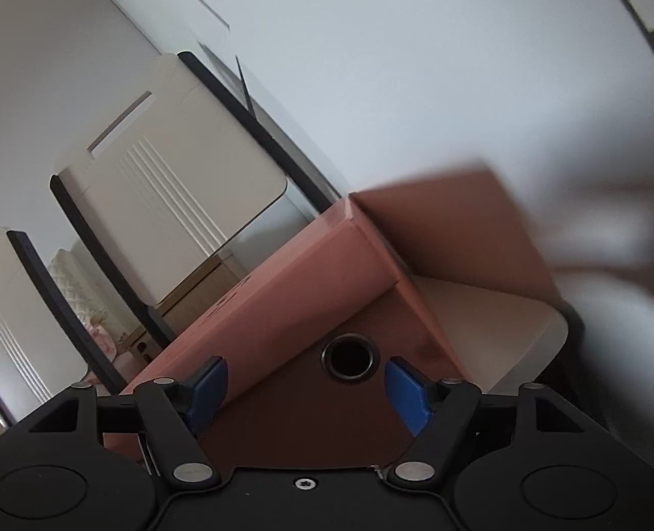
| farther from camera (the spot at pixel (320, 510) vs the spot at pixel (538, 322)) | the spot at pixel (538, 322) |
| lens-to-spot at pixel (15, 91) distance | 1.15 m |
| the spot at pixel (166, 295) z distance from camera | 0.52 m |
| further back: the spot at pixel (208, 210) or the spot at pixel (576, 354) | the spot at pixel (208, 210) |
| measured depth of the spot at pixel (166, 159) | 0.52 m |
| Euclidean the spot at pixel (208, 210)–the spot at pixel (576, 354) | 0.48 m |
